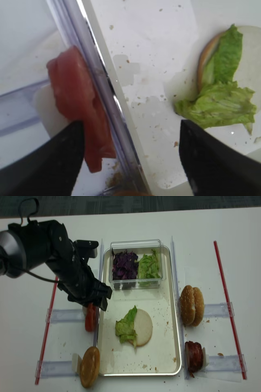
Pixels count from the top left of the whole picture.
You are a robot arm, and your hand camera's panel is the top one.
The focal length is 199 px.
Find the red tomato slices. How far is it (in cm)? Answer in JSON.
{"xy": [75, 102], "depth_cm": 12.1}
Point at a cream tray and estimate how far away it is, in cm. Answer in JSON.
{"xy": [140, 95], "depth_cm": 19.6}
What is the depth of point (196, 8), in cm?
18.5
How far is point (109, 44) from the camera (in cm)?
17.7
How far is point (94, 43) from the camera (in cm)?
17.4
